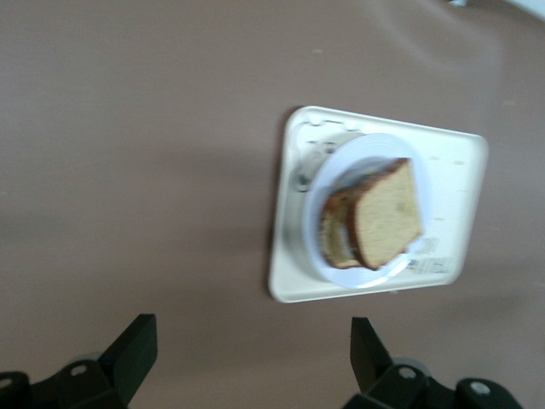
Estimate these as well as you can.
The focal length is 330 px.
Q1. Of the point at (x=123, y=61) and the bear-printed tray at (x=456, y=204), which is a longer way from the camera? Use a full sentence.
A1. For the point at (x=123, y=61) versus the bear-printed tray at (x=456, y=204), the deeper object is the bear-printed tray at (x=456, y=204).

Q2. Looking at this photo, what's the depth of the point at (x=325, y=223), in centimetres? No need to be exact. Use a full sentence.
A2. Along the camera's viewing axis, the point at (x=325, y=223) is 42 centimetres out.

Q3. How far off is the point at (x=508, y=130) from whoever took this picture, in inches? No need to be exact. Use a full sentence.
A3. From the viewpoint of this photo, the point at (x=508, y=130) is 24 inches away.

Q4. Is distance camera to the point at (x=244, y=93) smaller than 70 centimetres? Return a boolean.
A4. True

